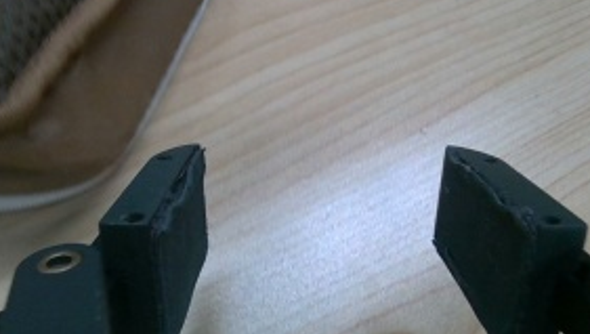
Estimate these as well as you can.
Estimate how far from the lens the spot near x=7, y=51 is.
approx. 11.1cm

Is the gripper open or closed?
It is open

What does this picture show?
Two black gripper jaws are held apart above a light wood-grain surface, with part of a brown item with a pale rim and a dark mesh-like patch at the upper left.

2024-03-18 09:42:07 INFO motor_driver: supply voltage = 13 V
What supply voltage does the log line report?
13 V

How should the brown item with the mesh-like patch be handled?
Grip it gently by its edge

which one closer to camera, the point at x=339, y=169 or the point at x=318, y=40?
the point at x=339, y=169

